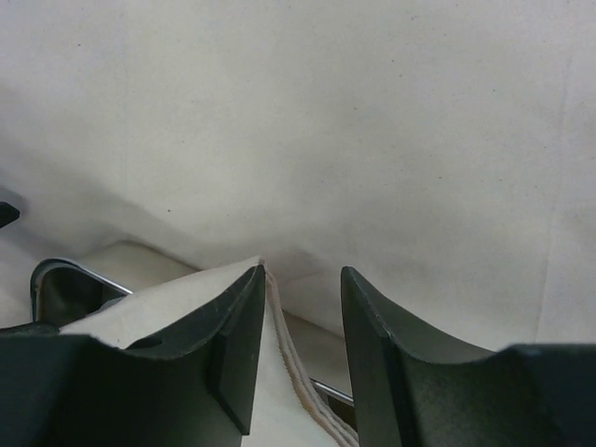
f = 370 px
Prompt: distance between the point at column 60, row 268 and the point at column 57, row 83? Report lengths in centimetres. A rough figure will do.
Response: 10 cm.

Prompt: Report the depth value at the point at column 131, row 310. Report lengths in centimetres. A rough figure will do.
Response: 17 cm.

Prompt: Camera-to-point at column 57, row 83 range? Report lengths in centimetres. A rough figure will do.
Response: 19 cm.

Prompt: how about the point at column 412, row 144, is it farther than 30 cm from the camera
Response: No.

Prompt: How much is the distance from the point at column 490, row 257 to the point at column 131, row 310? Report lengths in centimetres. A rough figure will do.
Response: 16 cm.

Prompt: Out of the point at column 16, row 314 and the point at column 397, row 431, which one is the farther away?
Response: The point at column 16, row 314.

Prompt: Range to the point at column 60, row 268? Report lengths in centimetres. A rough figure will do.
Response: 18 cm.

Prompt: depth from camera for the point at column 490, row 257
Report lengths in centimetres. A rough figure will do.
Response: 16 cm.

